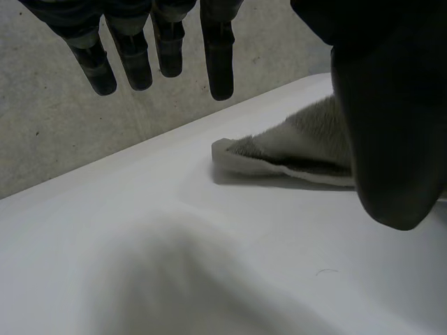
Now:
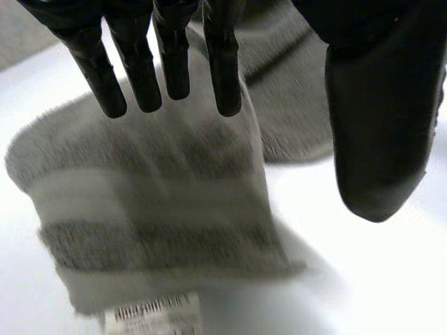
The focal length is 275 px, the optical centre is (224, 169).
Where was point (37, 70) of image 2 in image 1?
[67, 188]
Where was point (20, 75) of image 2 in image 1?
[47, 192]
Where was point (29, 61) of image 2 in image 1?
[60, 178]
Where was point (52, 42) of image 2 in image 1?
[88, 161]
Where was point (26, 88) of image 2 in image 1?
[51, 208]
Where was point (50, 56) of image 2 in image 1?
[84, 173]
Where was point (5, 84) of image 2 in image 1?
[26, 202]
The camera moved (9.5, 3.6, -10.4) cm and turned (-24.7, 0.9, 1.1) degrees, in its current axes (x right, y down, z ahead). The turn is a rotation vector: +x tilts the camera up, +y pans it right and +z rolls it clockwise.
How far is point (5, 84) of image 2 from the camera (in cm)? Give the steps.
Match in image 1: (26, 202)
Lens distortion: small
With the camera's turn undone = (26, 202) rotated by (24.7, -0.9, -1.1) degrees = (11, 84)
Parallax in x = 11 - 5 = 6 px, too small to triangulate
Depth by eye: about 56.2 cm
